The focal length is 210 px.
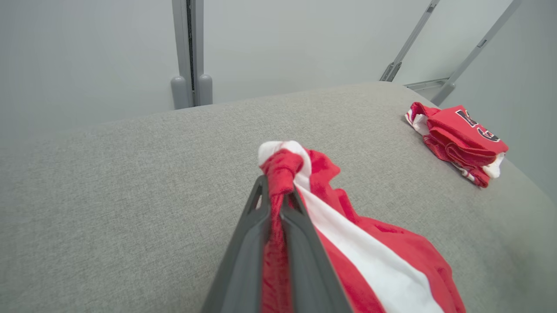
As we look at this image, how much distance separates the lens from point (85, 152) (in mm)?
225

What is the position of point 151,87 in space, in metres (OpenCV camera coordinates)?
(-0.333, -0.203, 0.552)

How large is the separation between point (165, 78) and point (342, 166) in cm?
52.4

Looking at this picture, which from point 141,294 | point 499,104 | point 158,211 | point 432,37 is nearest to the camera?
point 141,294

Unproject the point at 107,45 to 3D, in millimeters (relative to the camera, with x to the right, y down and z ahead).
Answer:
(-364, -255, 439)

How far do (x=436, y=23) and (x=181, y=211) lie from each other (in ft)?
4.439

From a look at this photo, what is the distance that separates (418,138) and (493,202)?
0.147 meters

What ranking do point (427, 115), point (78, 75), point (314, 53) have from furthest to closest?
point (314, 53) > point (78, 75) > point (427, 115)

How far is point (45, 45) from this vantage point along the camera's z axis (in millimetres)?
383

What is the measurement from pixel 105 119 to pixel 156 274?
560 mm

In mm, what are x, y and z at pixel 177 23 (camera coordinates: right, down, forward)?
(-232, -326, 481)

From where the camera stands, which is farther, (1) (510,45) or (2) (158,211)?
(1) (510,45)

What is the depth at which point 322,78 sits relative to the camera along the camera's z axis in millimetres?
881

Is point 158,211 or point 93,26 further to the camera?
point 93,26

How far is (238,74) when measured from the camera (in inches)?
26.06

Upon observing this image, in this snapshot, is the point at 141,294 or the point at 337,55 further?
the point at 337,55

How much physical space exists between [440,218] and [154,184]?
1.092 feet

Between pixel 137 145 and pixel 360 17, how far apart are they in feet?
2.757

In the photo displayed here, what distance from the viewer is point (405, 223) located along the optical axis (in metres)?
0.242

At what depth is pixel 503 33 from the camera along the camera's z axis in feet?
2.610

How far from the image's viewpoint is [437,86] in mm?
1495

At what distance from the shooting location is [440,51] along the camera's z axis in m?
1.182

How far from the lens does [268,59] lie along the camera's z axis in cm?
67.9
